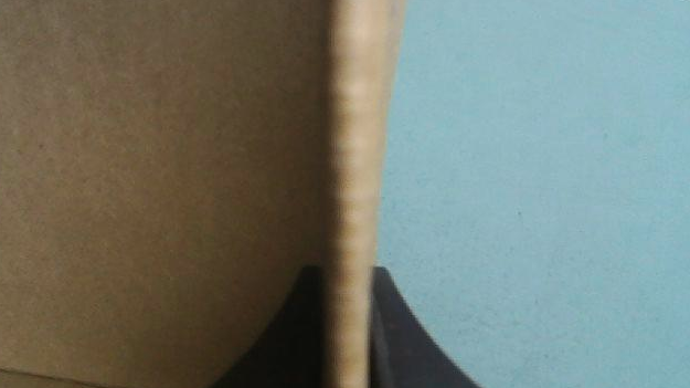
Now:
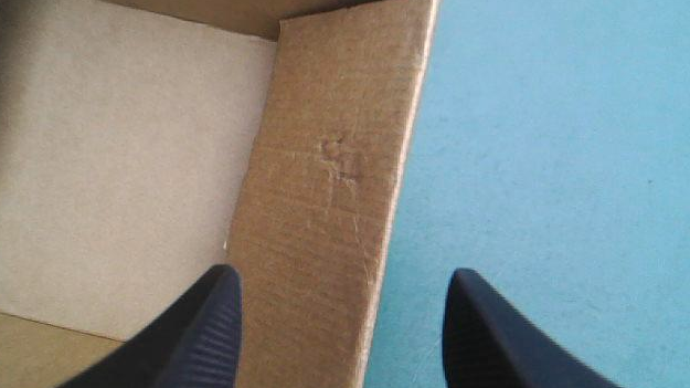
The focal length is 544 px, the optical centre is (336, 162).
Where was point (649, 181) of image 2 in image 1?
[521, 213]
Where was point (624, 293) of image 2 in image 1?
[509, 310]
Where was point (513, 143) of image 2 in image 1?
[409, 185]
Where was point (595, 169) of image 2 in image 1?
[477, 205]
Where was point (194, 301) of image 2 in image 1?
on the gripper
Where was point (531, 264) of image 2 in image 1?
[430, 289]
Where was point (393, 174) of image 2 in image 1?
moved
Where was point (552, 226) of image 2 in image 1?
[445, 254]
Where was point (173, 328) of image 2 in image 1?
on the gripper
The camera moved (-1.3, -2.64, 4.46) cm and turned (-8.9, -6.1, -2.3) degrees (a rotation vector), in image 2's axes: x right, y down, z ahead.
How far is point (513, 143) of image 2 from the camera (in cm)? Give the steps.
In image 1: (409, 185)
Lens distortion: small
With the camera's turn undone = (409, 185) rotated by (8.9, 6.1, 2.3) degrees = (470, 104)
Disparity in x = 470 - 513 = -43 px
Pixels from centre = 470 - 336 = 134 px
Depth = (focal length * move right - pixels from centre * move ahead) / disparity = (544 * (-1.3) - 134 * 4.46) / (-43) = (-707.2 - 597.64) / (-43) = -1304.84 / (-43) = 30.3 cm
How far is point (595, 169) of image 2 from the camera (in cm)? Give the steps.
In image 1: (477, 205)
Lens distortion: small
With the camera's turn undone = (477, 205) rotated by (8.9, 6.1, 2.3) degrees = (541, 127)
Disparity in x = 541 - 595 = -54 px
Pixels from centre = 541 - 336 = 205 px
Depth = (focal length * move right - pixels from centre * move ahead) / disparity = (544 * (-1.3) - 205 * 4.46) / (-54) = (-707.2 - 914.3) / (-54) = -1621.5 / (-54) = 30.0 cm
